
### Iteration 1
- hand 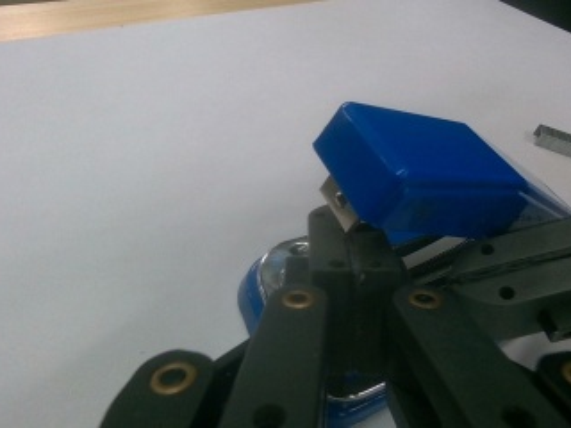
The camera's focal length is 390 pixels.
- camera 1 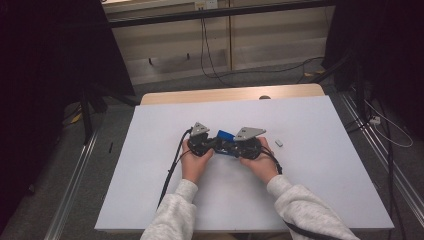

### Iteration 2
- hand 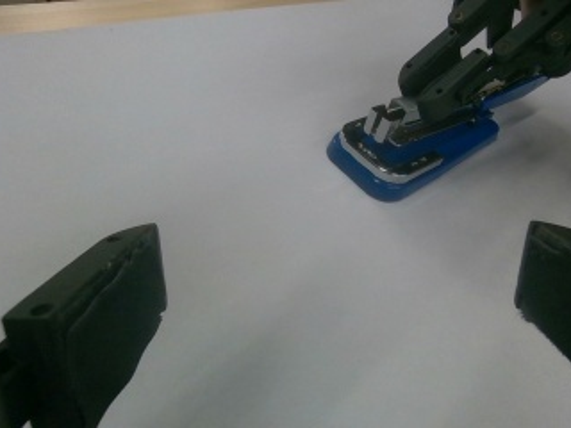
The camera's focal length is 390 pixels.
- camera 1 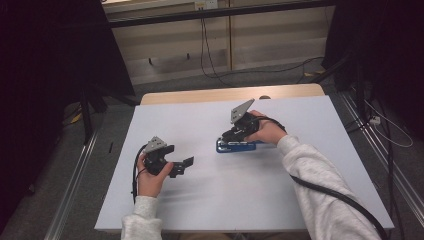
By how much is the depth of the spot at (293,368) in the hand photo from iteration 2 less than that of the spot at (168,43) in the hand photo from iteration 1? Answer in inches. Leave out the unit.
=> 3.8
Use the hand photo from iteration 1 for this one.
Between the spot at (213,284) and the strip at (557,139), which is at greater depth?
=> strip at (557,139)
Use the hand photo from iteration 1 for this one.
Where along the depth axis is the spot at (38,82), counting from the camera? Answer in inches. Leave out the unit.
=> 7.7
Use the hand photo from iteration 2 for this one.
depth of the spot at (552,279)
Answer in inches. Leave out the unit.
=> 2.9
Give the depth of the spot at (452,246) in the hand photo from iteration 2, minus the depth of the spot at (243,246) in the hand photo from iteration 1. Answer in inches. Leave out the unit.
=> 2.2
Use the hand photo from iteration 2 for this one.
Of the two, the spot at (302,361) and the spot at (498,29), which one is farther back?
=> spot at (498,29)
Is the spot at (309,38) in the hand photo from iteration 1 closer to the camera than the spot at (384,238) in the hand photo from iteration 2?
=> No
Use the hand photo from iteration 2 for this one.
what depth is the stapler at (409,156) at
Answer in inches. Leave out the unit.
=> 8.8
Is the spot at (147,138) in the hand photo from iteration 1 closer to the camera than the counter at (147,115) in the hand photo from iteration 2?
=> Yes
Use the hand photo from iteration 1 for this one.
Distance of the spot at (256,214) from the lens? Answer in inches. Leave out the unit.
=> 6.2
